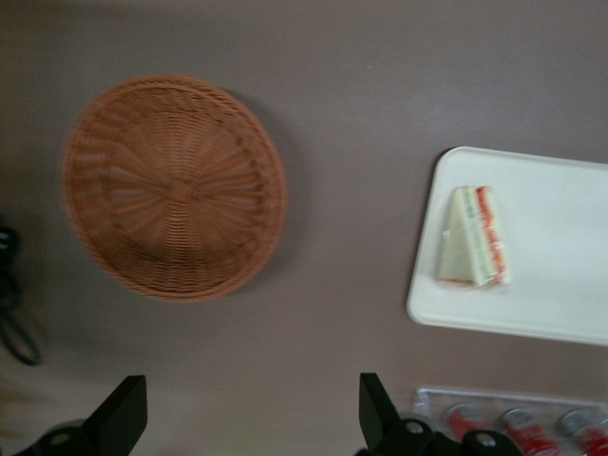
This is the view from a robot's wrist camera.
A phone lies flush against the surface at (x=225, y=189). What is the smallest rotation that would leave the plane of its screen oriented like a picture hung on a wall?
approx. 88 deg
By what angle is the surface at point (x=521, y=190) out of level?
approx. 0 deg
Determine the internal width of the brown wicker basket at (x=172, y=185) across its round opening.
approx. 27.5 cm
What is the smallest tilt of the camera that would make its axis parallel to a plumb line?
approx. 14 deg
